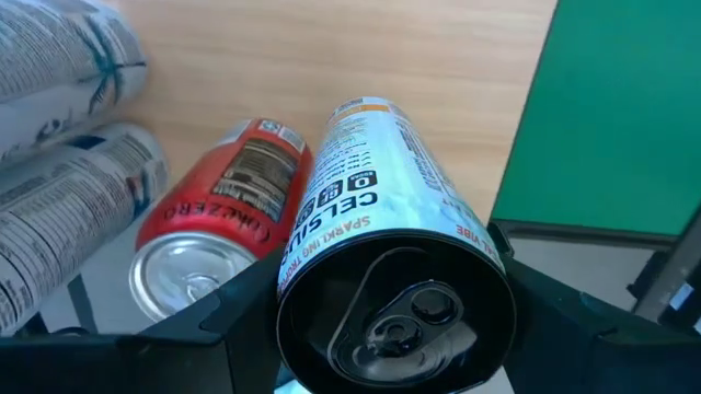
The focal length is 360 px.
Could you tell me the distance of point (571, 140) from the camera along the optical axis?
285mm

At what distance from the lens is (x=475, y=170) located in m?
0.246

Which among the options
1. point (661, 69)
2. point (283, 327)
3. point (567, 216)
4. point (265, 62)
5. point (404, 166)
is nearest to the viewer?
point (283, 327)

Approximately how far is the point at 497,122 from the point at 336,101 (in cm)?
10.4

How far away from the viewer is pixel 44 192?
0.503ft

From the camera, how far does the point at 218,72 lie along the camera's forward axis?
211 mm

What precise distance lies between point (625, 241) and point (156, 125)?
1.352 feet

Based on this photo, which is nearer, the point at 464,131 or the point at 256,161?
the point at 256,161

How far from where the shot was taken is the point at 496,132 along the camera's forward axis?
0.232 metres

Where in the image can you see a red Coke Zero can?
(219, 229)

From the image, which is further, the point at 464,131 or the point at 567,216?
the point at 567,216

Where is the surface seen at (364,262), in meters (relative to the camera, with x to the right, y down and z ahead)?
(0.002, 0.014, 0.083)

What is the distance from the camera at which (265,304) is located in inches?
2.98

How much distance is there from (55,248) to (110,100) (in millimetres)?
80

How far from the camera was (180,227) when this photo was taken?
0.406 ft

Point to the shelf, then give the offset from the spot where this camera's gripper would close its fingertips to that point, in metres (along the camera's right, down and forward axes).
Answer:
[439,76], offset (0.042, -0.094, 0.104)

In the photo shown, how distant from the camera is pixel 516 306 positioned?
0.266 ft

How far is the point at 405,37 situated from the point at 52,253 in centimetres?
20.2

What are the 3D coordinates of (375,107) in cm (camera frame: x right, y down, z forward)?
(1.1, -4.5, 17.4)
